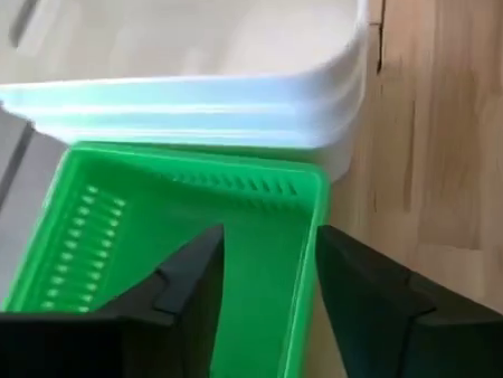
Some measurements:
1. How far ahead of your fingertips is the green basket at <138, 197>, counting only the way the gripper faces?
About 15 centimeters
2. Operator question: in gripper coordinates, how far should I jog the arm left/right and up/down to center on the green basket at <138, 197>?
9 centimeters to the left, 5 centimeters down
